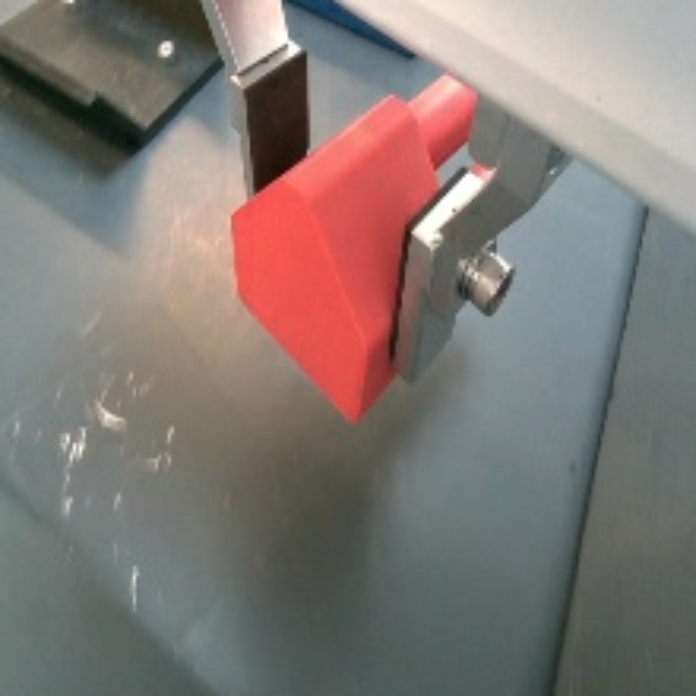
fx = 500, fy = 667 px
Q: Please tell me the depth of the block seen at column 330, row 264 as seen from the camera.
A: 122 mm
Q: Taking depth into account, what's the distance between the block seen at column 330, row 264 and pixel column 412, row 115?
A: 41 mm
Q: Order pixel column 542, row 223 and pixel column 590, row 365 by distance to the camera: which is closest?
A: Pixel column 590, row 365
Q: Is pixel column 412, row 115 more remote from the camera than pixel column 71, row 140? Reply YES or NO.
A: NO
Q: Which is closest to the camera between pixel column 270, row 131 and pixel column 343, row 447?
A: Pixel column 270, row 131
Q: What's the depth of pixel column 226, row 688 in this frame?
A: 153 mm
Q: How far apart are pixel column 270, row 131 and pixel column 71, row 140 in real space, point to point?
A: 174 mm
